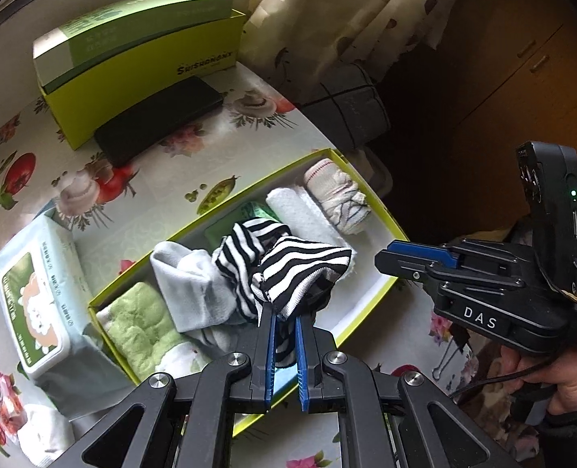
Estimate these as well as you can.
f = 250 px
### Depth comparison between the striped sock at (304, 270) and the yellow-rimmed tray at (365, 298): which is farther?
The yellow-rimmed tray, by depth.

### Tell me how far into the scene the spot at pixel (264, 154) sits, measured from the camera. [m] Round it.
0.28 metres from the camera.

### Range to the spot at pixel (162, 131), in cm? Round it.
24 centimetres.

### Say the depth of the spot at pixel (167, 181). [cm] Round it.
23 centimetres from the camera.

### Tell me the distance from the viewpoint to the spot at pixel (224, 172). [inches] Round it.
10 inches or so.

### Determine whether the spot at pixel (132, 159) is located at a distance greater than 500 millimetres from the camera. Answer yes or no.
no

